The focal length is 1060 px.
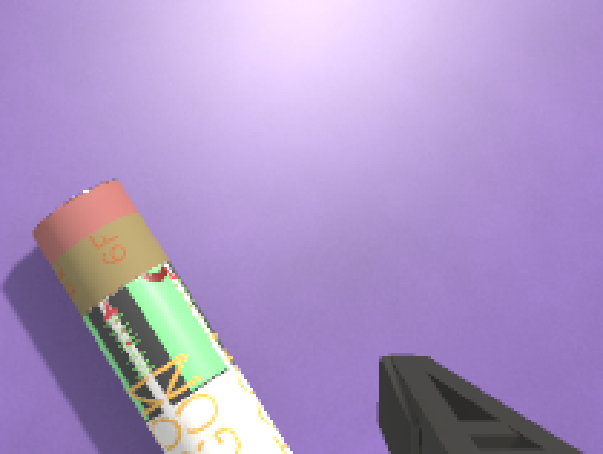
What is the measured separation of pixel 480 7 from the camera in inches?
10.75

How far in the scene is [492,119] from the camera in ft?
0.868

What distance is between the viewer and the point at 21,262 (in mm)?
218

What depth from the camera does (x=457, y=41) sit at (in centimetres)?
26.8

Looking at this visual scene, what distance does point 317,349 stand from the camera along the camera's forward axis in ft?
0.768

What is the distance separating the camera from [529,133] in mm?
267

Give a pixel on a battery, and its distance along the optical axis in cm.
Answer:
(170, 360), 20.2 cm
